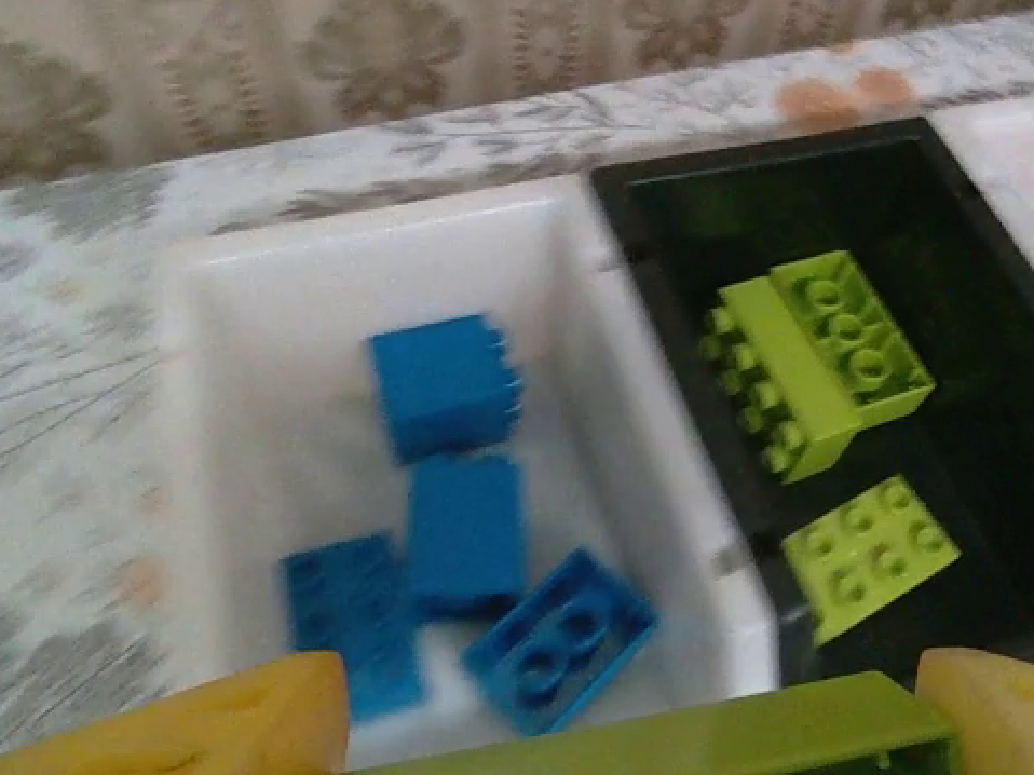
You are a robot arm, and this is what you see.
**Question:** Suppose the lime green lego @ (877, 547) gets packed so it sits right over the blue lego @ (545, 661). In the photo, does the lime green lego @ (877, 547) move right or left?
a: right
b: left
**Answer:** b

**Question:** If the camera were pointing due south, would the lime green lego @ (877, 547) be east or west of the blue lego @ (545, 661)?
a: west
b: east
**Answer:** a

